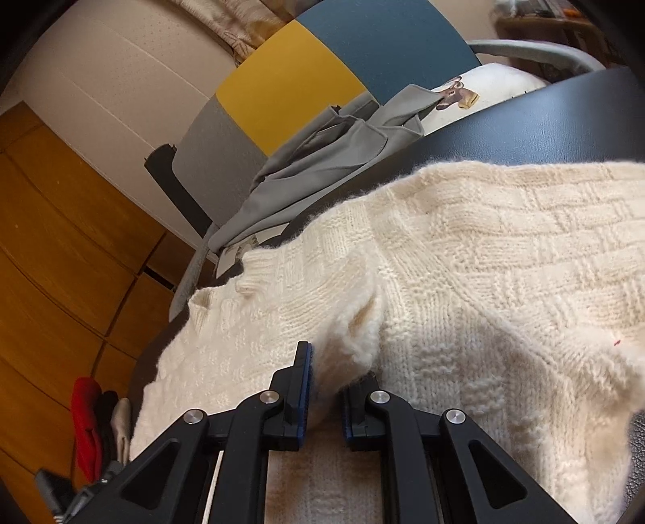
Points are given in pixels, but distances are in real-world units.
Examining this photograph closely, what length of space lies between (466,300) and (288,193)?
55.4 cm

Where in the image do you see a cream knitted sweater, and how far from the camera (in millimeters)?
[484, 258], 95 millimeters

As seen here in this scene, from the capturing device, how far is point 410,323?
0.334 ft

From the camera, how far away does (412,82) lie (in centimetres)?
49.3

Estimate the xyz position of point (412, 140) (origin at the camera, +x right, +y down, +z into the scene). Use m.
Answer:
(0.163, -0.254, 0.372)

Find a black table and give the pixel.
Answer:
(544,121)

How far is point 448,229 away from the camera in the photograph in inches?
4.46

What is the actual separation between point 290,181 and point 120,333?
1013mm

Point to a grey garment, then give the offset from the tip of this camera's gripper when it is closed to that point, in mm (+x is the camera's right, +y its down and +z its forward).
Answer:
(323, 161), offset (2, -329, 426)

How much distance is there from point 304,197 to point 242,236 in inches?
9.66

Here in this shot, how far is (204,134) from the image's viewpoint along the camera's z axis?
2.338ft

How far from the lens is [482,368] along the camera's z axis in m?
0.075

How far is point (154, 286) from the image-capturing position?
1085 millimetres

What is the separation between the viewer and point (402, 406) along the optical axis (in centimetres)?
6.9

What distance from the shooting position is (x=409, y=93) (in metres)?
0.417

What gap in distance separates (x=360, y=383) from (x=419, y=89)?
616 mm

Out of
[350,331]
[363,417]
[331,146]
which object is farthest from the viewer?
[331,146]

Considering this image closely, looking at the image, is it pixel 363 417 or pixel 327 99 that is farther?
pixel 327 99

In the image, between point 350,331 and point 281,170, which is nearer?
point 350,331

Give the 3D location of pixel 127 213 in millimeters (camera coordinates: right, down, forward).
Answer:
(-1136, -401, 1081)
